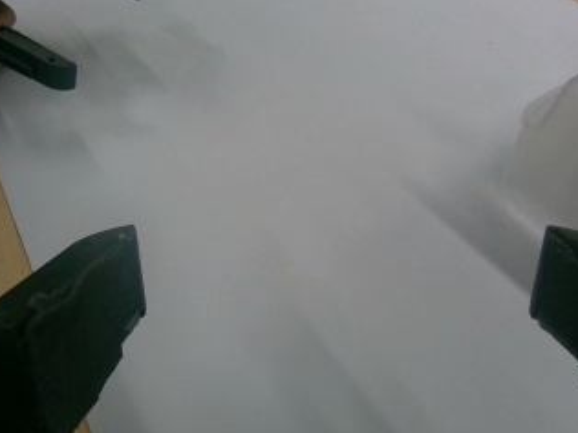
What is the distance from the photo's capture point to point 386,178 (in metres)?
0.24

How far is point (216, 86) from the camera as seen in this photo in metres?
0.30

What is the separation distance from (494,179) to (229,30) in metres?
0.26

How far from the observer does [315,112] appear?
0.28 meters

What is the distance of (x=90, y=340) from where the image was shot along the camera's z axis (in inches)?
2.67

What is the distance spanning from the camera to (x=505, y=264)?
205mm

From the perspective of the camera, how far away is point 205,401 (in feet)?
0.56

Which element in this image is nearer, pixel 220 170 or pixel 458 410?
pixel 458 410

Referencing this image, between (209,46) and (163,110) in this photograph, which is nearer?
(163,110)

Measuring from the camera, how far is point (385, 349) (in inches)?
7.12

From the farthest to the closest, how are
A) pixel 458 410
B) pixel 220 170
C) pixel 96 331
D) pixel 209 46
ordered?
pixel 209 46 → pixel 220 170 → pixel 458 410 → pixel 96 331

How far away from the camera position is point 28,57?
0.22m

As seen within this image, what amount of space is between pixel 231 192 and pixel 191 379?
0.11 m

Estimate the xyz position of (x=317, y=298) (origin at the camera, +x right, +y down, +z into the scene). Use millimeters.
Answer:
(14, 41, 197)

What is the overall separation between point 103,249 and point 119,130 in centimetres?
22.7

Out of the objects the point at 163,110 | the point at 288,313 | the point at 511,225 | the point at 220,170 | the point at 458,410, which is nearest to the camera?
the point at 458,410

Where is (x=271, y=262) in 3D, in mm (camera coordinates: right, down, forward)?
(-9, 24, 210)

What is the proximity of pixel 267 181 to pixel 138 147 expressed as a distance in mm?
93

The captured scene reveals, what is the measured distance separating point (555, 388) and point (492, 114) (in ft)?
0.61

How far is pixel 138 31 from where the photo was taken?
0.35m

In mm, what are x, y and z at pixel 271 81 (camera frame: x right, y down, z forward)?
(-13, -104, 306)

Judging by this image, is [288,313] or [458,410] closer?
[458,410]

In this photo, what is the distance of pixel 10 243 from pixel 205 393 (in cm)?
14.3
